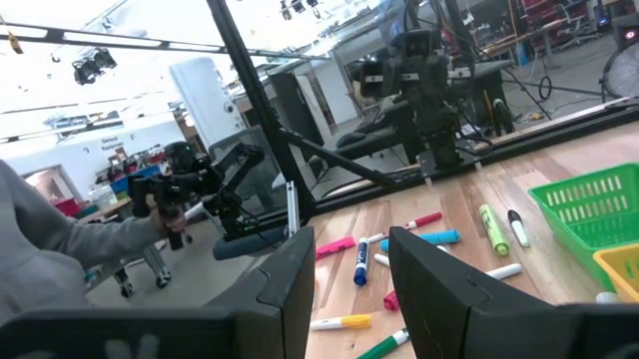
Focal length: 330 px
The horizontal and vertical correction to target the blue marker at (x=362, y=247) is fifty-seven millimetres right and two hundred thirty-three millimetres down.
The blue marker at (x=362, y=247) lies ahead of the gripper tips, along the gripper axis, by three hundred sixty-six millimetres.
